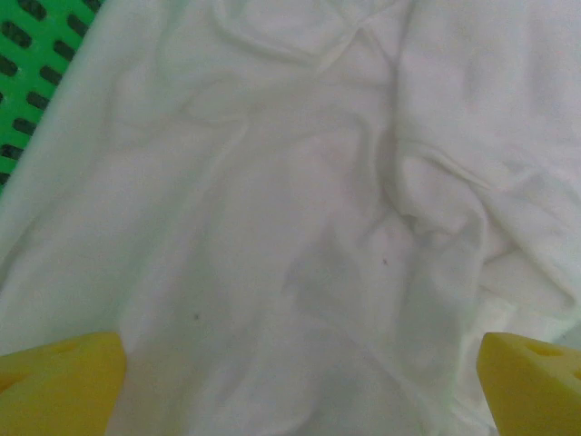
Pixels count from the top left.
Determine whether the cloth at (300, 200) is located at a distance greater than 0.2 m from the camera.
no
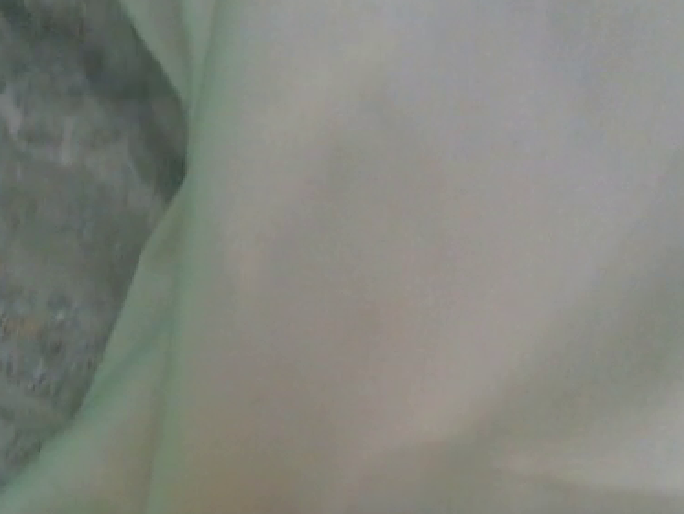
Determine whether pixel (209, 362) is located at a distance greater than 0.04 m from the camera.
yes
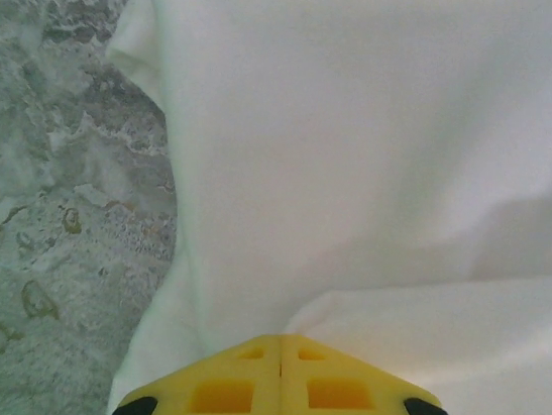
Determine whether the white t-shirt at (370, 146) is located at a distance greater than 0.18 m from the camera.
no
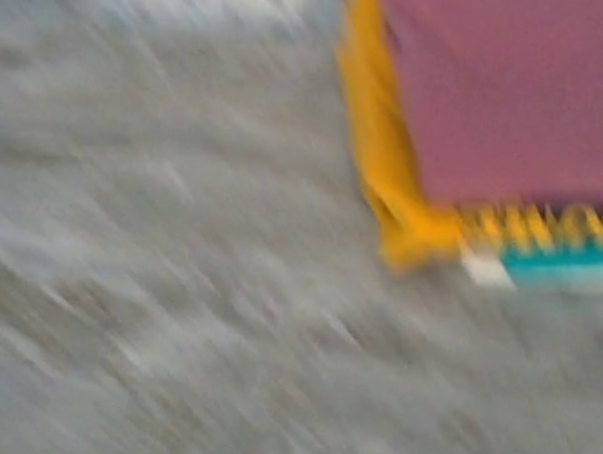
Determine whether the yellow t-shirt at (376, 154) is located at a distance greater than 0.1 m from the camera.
yes
